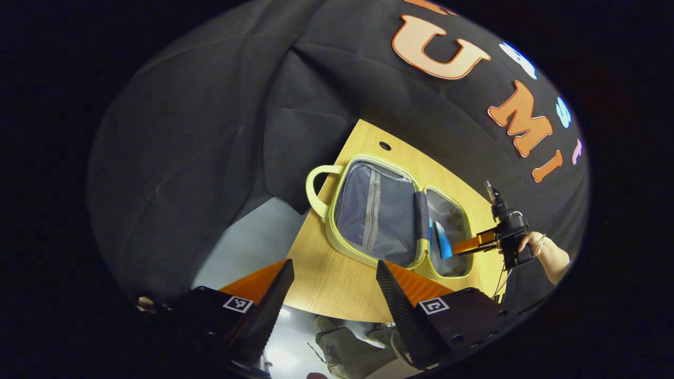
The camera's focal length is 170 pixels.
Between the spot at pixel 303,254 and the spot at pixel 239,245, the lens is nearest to the spot at pixel 303,254.
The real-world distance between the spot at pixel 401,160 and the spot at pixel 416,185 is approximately 8.2 in.
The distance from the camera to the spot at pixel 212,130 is 15.2 in.
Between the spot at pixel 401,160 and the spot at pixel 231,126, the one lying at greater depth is the spot at pixel 401,160.
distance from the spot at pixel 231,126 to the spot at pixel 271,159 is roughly 14.9 in
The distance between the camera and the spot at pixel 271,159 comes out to 32.5 in.
